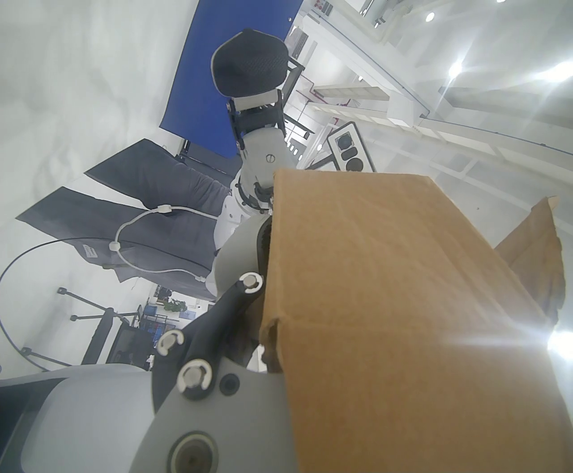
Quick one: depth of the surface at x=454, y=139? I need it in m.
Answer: Maybe 4.91 meters.
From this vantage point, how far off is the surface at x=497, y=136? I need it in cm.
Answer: That's 400 centimeters.
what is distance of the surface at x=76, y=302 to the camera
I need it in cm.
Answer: It's 192 centimeters away.
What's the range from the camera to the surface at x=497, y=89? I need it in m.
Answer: Roughly 3.79 meters.
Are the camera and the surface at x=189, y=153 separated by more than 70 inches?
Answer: Yes.
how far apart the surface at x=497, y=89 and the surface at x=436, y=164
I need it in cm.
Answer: Around 192 centimeters, point to point.
